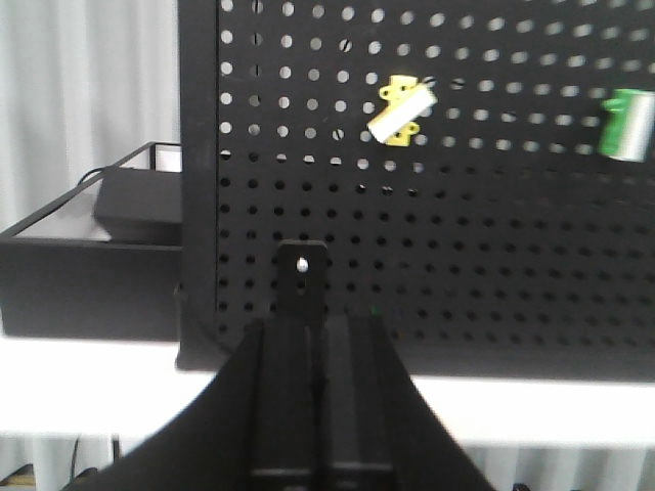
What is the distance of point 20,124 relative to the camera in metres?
0.977

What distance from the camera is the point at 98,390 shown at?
31.6cm

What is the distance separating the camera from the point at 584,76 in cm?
28.5

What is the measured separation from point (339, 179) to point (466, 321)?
0.422ft

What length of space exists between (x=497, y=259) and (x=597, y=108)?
0.340 ft

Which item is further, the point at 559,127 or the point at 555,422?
the point at 555,422

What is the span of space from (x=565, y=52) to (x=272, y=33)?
0.161m

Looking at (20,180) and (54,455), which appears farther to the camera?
(54,455)

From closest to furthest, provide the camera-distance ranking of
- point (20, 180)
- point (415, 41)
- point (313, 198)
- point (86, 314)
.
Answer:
1. point (415, 41)
2. point (313, 198)
3. point (86, 314)
4. point (20, 180)

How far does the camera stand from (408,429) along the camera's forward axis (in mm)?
74

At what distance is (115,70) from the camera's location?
3.218 ft

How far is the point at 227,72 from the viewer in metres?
0.274

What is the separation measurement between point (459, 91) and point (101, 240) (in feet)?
0.814

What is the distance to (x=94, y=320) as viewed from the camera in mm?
351

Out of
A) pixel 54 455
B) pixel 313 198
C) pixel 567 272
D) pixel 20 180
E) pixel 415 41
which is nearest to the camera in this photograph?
pixel 415 41

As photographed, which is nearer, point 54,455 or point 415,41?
point 415,41

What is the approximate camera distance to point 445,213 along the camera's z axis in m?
0.305

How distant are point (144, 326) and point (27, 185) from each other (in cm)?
81.2

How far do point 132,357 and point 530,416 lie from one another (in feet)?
0.879

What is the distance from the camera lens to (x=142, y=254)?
338mm

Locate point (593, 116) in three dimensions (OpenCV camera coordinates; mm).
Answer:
(159, -62, 292)

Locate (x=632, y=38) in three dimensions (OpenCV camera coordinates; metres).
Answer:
(0.175, -0.103, 0.280)

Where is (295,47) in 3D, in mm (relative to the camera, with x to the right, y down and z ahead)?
(-11, -95, 272)
